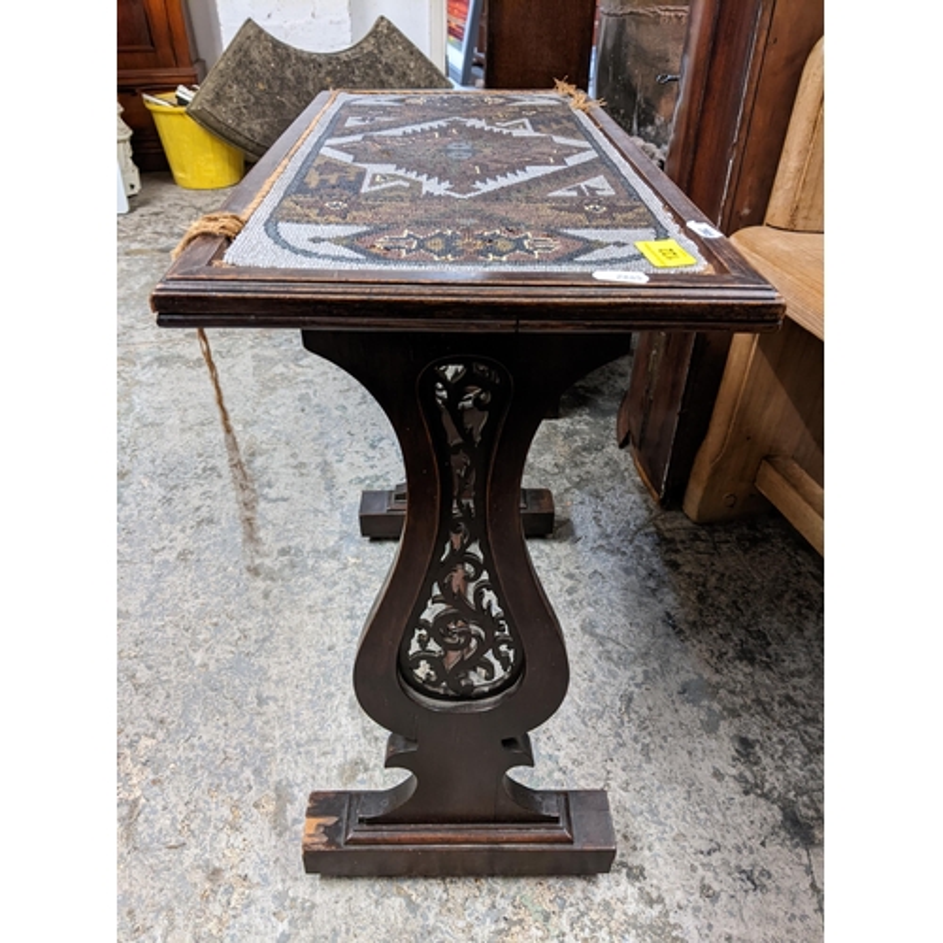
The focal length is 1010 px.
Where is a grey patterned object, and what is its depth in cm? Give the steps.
Position in the image: (297, 80)
Edges: (187, 108), (421, 53)
Size in pixels = sqrt((421 - 187)^2 + (108 - 53)^2) = 240 px
Actual size ≈ 56.5 cm
Depth = focal length * actual size / size in pixels = 1010 * 56.5 / 240 = 237.8 cm
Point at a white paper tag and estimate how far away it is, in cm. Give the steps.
Position in the image: (623, 278)
Edges: (593, 274), (647, 278)
Size in pixels = sqrt((647 - 593)^2 + (278 - 274)^2) = 54 px
Actual size ≈ 3.5 cm
Depth = focal length * actual size / size in pixels = 1010 * 3.5 / 54 = 65.5 cm
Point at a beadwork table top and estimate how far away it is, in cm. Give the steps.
Position in the image: (463, 227)
Edges: (191, 244), (734, 249)
Size in pixels = sqrt((734 - 191)^2 + (249 - 244)^2) = 543 px
Actual size ≈ 39.1 cm
Depth = focal length * actual size / size in pixels = 1010 * 39.1 / 543 = 72.7 cm
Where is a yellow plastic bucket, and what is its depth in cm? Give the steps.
Position in the image: (195, 149)
Edges: (146, 99), (231, 185)
Size in pixels = sqrt((231 - 146)^2 + (185 - 99)^2) = 121 px
Actual size ≈ 31.5 cm
Depth = focal length * actual size / size in pixels = 1010 * 31.5 / 121 = 262.9 cm
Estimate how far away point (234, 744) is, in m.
1.027
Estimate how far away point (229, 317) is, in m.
0.638
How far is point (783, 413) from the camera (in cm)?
125.6
